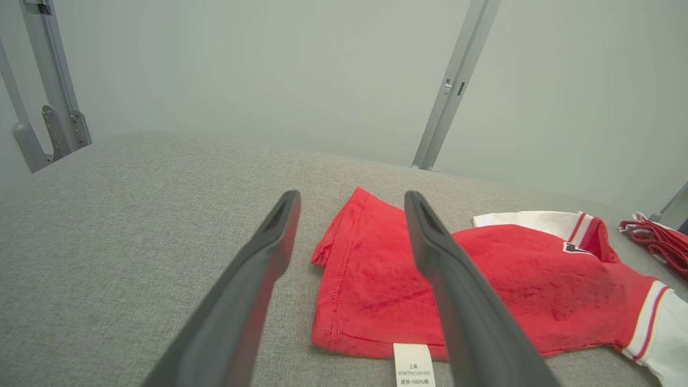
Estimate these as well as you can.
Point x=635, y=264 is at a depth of 350 mm.
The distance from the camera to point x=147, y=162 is 338 mm.
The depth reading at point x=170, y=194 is 288 mm.
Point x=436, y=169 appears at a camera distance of 835 mm.
